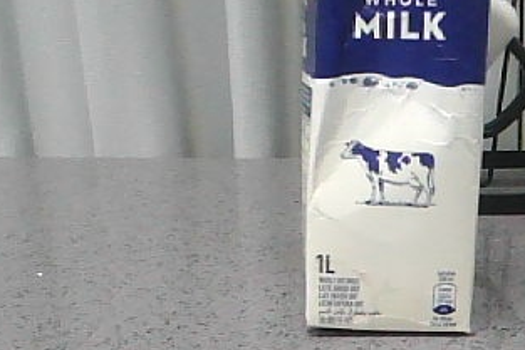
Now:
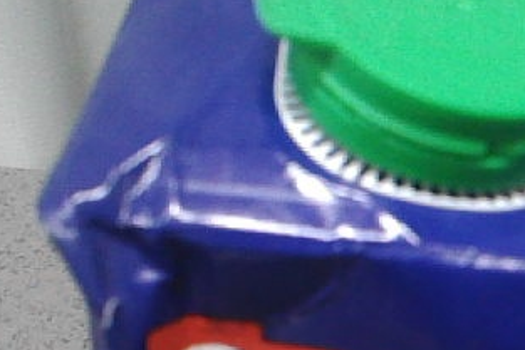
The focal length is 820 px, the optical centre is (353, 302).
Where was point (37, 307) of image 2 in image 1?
[182, 197]
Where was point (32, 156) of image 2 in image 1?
[158, 148]
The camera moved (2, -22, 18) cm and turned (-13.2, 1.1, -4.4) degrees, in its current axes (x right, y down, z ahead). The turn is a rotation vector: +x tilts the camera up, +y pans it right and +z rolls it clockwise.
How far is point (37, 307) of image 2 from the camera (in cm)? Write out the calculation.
In image 1: (182, 197)
Lens distortion: small
Without the rotation = (182, 197) rotated by (13.2, -1.1, 4.4) degrees = (171, -20)
Disparity in y = -20 − 307 = -327 px
Pixels from centre = -20 − 302 = -322 px
Depth = (focal length × move down − pixels from centre × move ahead) / disparity = (820 × (-22) − (-322) × 18) / (-327) = (-18040 − (-5796)) / (-327) = -12244 / (-327) = 37.4 cm
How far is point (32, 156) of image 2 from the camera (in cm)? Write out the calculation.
In image 1: (158, 148)
Lens distortion: small
Without the rotation = (158, 148) rotated by (13.2, -1.1, 4.4) degrees = (147, -78)
Disparity in y = -78 − 156 = -234 px
Pixels from centre = -78 − 302 = -380 px
Depth = (focal length × move down − pixels from centre × move ahead) / disparity = (820 × (-22) − (-380) × 18) / (-234) = (-18040 − (-6840)) / (-234) = -11200 / (-234) = 47.9 cm
